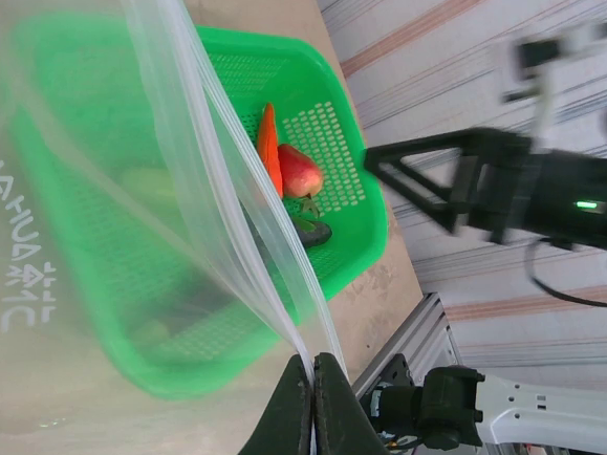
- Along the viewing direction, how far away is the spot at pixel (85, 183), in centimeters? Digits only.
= 33.7
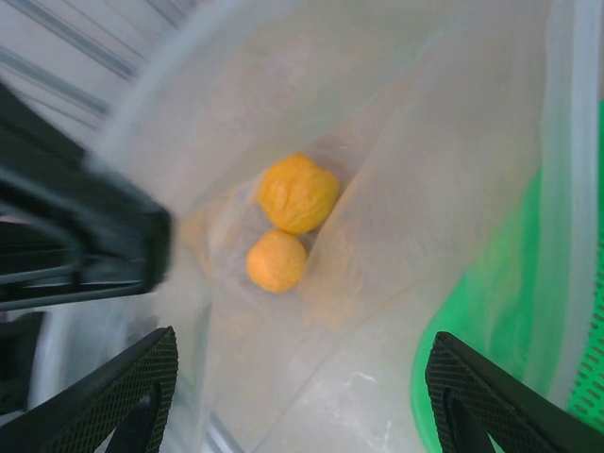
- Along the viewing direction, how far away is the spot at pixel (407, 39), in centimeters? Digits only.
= 37.6
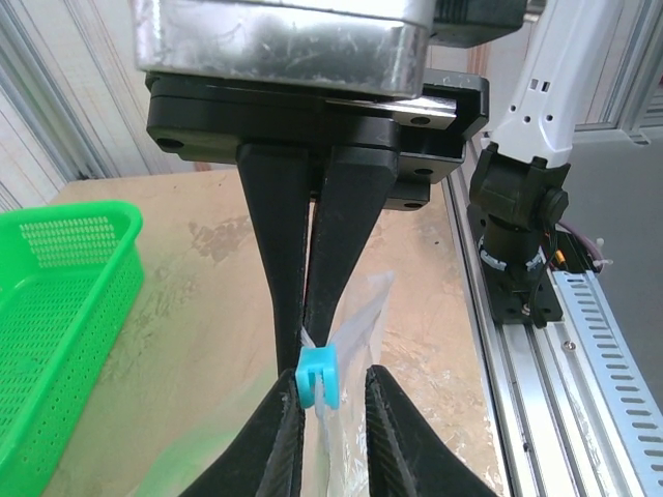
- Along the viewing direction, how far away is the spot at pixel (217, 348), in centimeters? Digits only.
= 45.5
